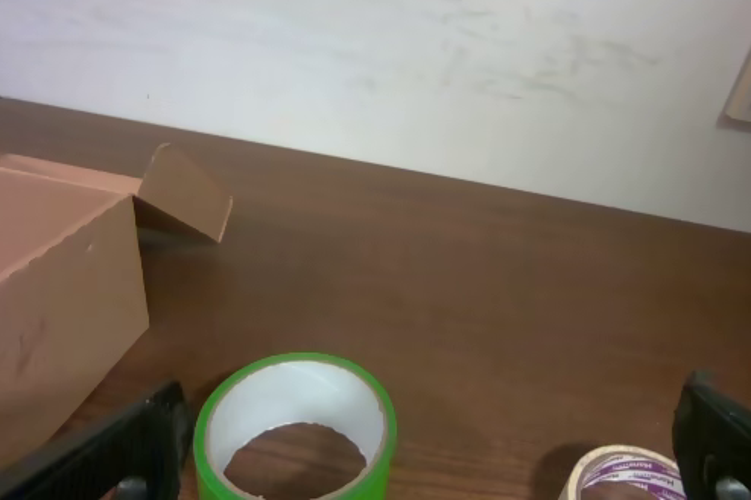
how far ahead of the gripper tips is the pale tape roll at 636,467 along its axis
Looks like 12.2 cm.
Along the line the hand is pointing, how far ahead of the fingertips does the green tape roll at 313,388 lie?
Around 13.0 cm to go.
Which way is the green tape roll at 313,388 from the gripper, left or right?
Left!
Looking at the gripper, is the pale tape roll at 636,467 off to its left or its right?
Right.
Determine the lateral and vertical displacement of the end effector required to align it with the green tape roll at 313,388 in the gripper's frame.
Go 6.4 cm to the left and 11.6 cm down.
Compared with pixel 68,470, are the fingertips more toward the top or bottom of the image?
The fingertips are closer to the top edge than pixel 68,470.
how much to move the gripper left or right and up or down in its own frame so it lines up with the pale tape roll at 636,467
In the end effector's frame, pointing the fingers straight at the pale tape roll at 636,467 calls for a shift of 11.3 cm to the right and 16.5 cm down.
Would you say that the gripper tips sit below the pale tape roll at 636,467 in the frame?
No.
